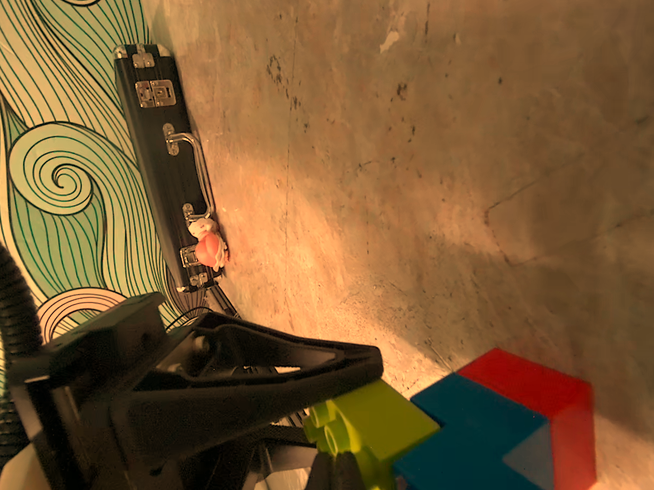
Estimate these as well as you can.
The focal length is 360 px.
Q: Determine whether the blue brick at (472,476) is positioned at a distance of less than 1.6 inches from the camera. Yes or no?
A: no
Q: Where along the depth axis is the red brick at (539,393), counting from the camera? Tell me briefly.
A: Around 4.0 inches.
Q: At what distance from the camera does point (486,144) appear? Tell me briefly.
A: Maybe 4.4 inches.
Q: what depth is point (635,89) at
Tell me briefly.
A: Roughly 3.1 inches.
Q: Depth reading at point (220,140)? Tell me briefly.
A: Close to 14.3 inches.
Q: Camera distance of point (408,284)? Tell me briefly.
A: Approximately 6.1 inches.
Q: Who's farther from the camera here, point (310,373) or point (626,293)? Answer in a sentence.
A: Point (310,373) is deeper.
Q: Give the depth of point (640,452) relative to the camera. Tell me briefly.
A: Maybe 3.6 inches.
